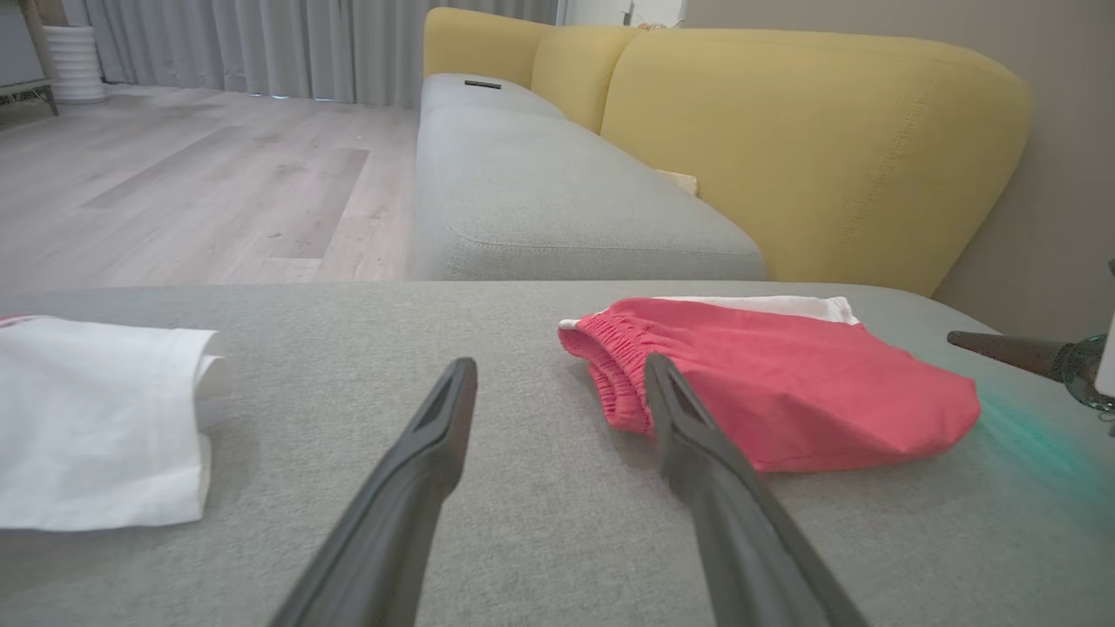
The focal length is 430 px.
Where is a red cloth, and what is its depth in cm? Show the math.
Location: (814, 368)
Endpoints: (589, 368), (976, 419)
Size in the image = sqrt((976 - 589)^2 + (419 - 368)^2) = 390 px
Real size: about 24.1 cm
Distance = focal length * real size / size in the image = 430 * 24.1 / 390 = 26.6 cm
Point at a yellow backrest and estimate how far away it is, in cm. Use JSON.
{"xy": [846, 136], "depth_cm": 63.3}
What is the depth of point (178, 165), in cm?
155.9
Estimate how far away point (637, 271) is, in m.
0.631
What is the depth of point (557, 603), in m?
0.165
